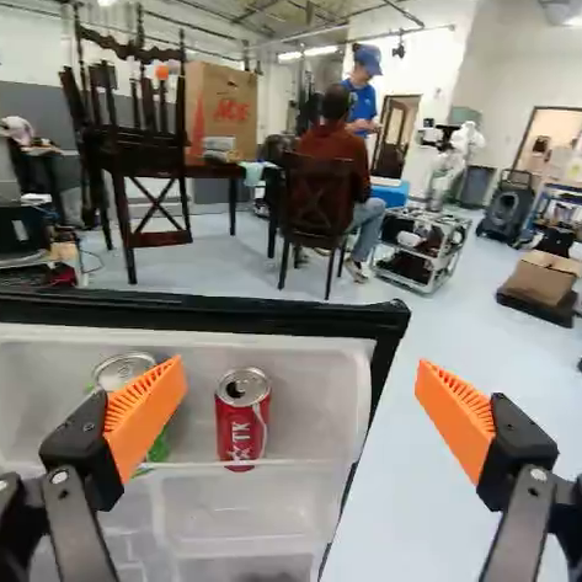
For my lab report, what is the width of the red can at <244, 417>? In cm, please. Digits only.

4.9

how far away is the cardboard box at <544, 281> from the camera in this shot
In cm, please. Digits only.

223.9

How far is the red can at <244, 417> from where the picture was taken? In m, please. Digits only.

0.276

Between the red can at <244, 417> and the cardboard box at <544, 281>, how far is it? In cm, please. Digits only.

274.3

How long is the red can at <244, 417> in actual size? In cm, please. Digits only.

9.3

